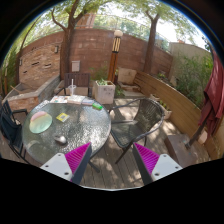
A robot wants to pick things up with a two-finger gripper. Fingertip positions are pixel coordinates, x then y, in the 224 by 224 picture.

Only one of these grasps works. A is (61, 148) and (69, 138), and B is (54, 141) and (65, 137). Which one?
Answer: B

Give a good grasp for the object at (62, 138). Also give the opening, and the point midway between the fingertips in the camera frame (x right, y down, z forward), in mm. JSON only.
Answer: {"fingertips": [[57, 145], [63, 134]], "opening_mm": 89, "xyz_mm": [-307, 167, 435]}

